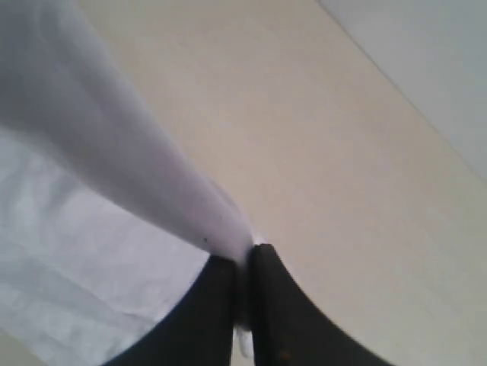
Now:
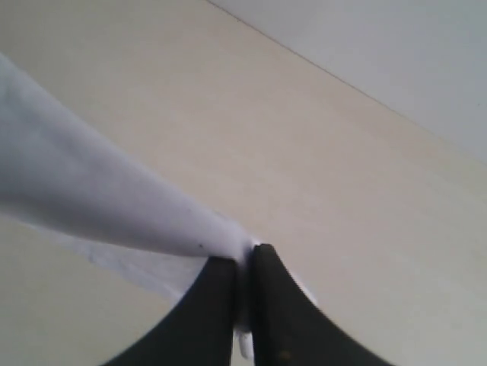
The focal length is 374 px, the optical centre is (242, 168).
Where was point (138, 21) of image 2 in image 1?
out of view
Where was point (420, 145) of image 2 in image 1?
[439, 173]
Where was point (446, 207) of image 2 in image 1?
[452, 278]
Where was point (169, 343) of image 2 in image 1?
on the gripper
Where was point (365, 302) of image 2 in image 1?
out of view
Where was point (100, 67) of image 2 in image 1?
out of view
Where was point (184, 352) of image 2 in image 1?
on the gripper
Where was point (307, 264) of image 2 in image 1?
hidden
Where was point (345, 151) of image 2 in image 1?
[327, 162]
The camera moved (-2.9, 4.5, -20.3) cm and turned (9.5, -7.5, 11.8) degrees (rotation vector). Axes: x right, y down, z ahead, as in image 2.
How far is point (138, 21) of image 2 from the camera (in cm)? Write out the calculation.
In image 1: out of view, so can't triangulate
Estimated depth ≈ 49.2 cm
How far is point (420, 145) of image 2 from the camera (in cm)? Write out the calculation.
In image 1: (439, 173)
Lens distortion: small
With the camera's turn undone = (439, 173) rotated by (-9.5, 7.5, -11.8) degrees = (511, 189)
Shift in x = 511 − 420 = 91 px
Pixels from centre = 511 − 242 = 269 px
Depth = (focal length × move right − pixels from centre × move ahead) ÷ shift = (374 × (-2.9) − 269 × (-20.3)) ÷ 91 = (-1084.6 − (-5460.7)) ÷ 91 = 4376.1 ÷ 91 = 48.1 cm
